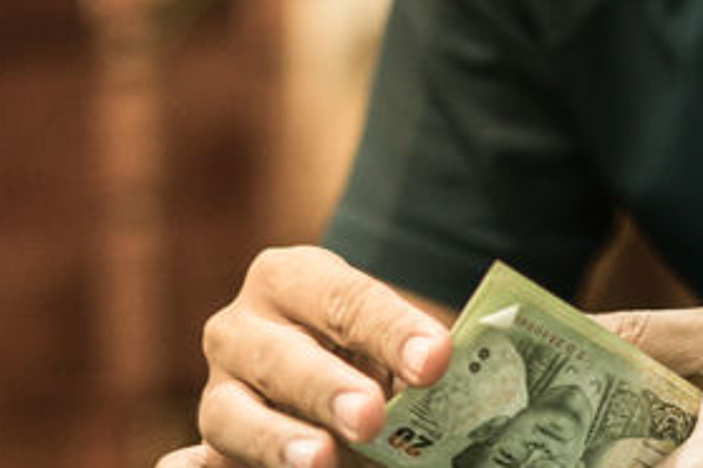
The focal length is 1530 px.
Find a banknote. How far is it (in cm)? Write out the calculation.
Pixel: (535, 411)
Opposite edges: (359, 446), (699, 398)
Size in the image = √((699 - 359)² + (446 - 398)²) = 343 px
Real size ≈ 10.4 cm
Distance from the camera = focal length × real size / size in the image = 1530 × 10.4 / 343 = 46.4 cm
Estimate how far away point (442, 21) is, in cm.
67.8
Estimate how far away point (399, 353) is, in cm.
43.8
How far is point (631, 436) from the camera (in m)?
0.47
